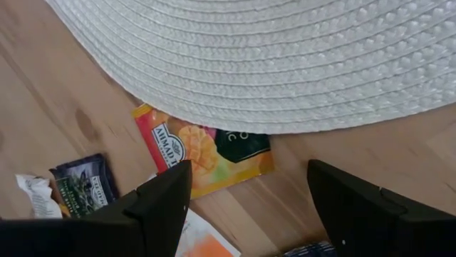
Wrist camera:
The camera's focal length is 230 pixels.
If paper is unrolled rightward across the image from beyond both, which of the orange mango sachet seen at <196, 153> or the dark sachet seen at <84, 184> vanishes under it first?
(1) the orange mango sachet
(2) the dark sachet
2
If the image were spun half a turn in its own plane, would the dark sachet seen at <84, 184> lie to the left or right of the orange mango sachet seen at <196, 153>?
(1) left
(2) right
2
